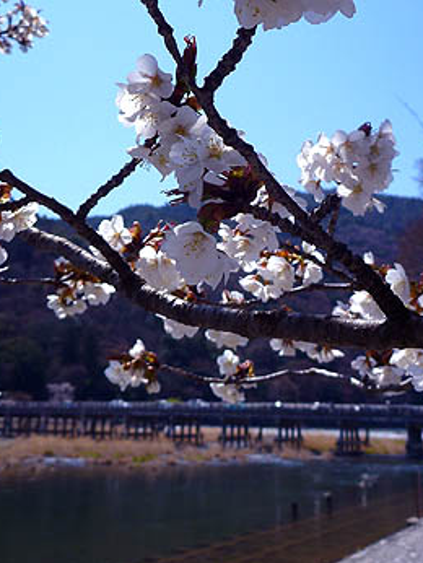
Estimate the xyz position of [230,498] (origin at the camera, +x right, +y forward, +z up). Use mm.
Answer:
(732, 27402, -8397)

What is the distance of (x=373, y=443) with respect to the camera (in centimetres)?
7349

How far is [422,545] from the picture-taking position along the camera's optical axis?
1574cm

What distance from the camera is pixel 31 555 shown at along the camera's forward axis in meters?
16.2

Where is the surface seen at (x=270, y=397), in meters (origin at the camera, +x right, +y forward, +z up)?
(6.56, 76.05, -12.66)

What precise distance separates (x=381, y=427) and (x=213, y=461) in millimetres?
22205

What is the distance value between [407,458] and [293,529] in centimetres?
3706

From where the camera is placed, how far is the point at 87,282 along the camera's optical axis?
10.0 feet

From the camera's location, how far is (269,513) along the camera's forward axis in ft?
77.8

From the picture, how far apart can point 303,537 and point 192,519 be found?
13.3 ft

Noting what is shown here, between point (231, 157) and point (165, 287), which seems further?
point (165, 287)

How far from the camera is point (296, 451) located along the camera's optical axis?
2254 inches

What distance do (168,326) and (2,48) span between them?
4.52 meters

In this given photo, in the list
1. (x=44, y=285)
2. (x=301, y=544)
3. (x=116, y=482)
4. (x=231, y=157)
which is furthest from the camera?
(x=116, y=482)

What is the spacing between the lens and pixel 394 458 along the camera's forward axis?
55780 mm

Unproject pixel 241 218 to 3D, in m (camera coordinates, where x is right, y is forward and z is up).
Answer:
(0.11, 2.46, 0.23)

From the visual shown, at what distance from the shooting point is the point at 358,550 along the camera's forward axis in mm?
16896

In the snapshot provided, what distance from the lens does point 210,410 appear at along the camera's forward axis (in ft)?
200

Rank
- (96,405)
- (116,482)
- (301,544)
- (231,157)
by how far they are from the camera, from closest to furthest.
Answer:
1. (231,157)
2. (301,544)
3. (116,482)
4. (96,405)

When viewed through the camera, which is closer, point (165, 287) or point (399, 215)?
point (165, 287)

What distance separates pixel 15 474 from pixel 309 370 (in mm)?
34305

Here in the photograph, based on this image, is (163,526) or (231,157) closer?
(231,157)

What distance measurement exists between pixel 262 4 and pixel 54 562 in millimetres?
16188
